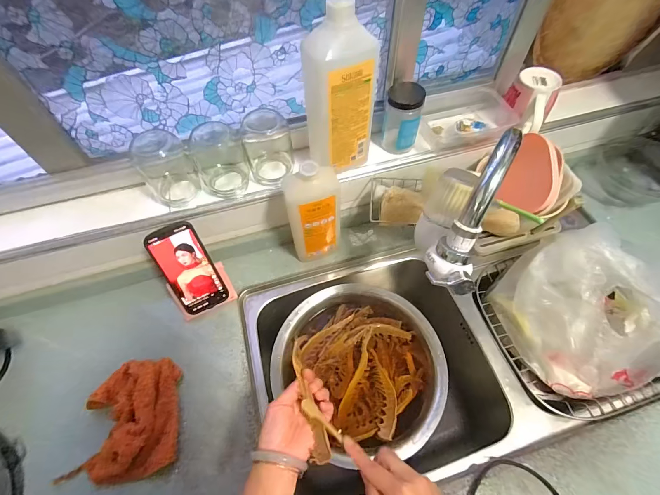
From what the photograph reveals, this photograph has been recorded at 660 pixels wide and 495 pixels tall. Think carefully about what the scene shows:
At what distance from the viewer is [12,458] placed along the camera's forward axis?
0.460 meters

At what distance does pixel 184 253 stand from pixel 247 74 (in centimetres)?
30.5

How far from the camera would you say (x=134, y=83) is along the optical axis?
18.21 inches

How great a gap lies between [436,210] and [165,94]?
0.433 m

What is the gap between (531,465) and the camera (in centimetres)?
46.0

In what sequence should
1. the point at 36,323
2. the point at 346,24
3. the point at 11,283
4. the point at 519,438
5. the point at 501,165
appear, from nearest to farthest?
1. the point at 501,165
2. the point at 346,24
3. the point at 519,438
4. the point at 36,323
5. the point at 11,283

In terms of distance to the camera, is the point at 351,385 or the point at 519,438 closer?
the point at 519,438

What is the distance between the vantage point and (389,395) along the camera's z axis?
56.5 cm

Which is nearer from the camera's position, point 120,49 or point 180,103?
point 120,49

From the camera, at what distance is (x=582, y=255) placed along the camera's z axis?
1.696 feet

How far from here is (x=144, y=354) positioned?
0.575m

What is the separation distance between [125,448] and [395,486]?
1.256ft

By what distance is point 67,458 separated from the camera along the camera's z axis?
484mm

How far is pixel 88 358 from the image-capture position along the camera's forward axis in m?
0.564

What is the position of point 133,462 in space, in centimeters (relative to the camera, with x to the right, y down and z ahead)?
(-27.6, 30.2, 45.2)

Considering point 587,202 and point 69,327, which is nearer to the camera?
point 69,327

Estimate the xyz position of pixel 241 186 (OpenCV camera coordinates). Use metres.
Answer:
(-0.155, -0.107, 0.564)

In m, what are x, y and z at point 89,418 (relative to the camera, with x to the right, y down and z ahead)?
(-0.386, 0.274, 0.516)

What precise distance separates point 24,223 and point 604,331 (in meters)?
0.980

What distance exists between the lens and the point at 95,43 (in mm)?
412

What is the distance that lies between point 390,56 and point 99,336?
0.701 meters

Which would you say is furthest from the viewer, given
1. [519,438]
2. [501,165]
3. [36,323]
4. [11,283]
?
[11,283]

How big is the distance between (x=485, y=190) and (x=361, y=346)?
379mm
